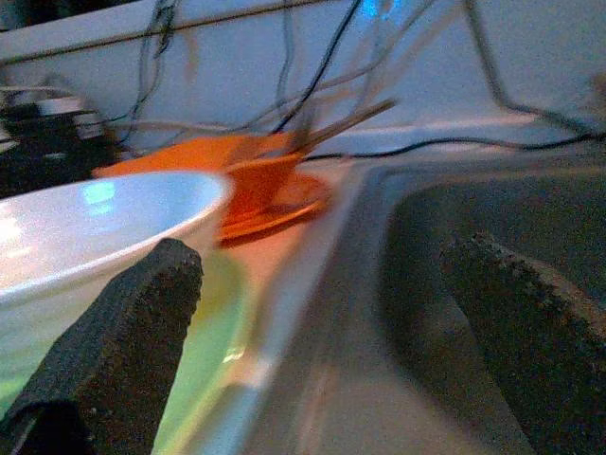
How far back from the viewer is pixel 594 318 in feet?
0.201

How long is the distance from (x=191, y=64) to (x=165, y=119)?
9.3 centimetres

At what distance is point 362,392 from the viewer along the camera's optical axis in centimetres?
14.3

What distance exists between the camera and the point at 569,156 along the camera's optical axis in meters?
0.388

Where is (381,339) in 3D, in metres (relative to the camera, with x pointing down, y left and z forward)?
(0.054, -0.037, 0.174)

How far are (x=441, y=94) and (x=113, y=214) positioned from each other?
38.5 cm

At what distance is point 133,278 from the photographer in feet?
0.251

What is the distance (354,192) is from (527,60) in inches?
9.51

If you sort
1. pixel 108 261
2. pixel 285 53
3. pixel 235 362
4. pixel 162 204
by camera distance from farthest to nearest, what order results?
pixel 285 53
pixel 162 204
pixel 235 362
pixel 108 261

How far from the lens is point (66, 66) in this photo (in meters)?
0.585

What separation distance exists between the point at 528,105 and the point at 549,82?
0.094 ft

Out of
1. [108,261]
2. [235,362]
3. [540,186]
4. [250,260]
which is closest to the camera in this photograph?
[108,261]

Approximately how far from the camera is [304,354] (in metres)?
0.168

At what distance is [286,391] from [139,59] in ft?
1.748

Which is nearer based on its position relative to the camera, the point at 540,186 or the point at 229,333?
the point at 229,333

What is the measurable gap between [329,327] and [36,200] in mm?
185

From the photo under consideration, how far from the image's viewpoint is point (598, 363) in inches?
2.27

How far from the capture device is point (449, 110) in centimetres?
45.4

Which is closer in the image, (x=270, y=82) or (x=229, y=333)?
(x=229, y=333)

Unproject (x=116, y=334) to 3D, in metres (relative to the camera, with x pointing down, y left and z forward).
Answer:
(0.018, 0.030, 0.062)

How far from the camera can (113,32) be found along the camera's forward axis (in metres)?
0.522

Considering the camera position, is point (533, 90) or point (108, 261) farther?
point (533, 90)

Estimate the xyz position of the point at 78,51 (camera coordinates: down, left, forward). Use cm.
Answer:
(-25.3, 33.3, 56.5)
